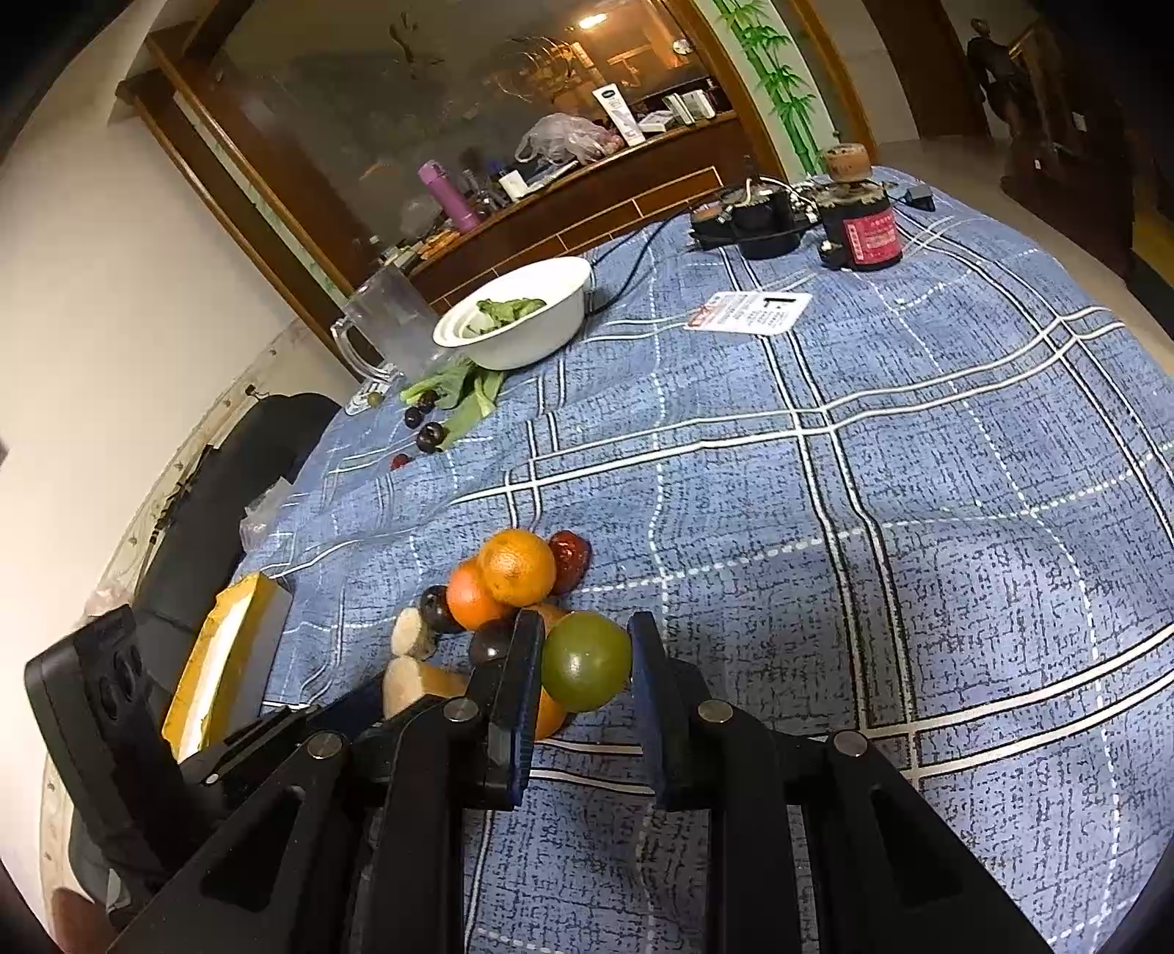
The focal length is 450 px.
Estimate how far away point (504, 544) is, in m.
0.17
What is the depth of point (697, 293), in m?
0.32
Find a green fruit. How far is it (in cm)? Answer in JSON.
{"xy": [588, 650], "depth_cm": 10.6}
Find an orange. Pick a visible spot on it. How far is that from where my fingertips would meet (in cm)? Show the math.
Where the fingertips would meet: pixel (583, 630), depth ≈ 12.9 cm
Orange: pixel (515, 561), depth ≈ 17.2 cm
Ahead = object depth - fingertip depth = 17.2 - 12.9 = 4.3 cm
Right of the fingertips ≈ -2.6 cm
Down from the fingertips ≈ -1.5 cm
Distance = sqrt(ahead^2 + right^2 + down^2) = sqrt(4.3^2 + (-2.6)^2 + (-1.5)^2) = 5.2 cm
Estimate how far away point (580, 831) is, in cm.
12.5
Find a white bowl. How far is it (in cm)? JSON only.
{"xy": [536, 336], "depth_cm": 33.9}
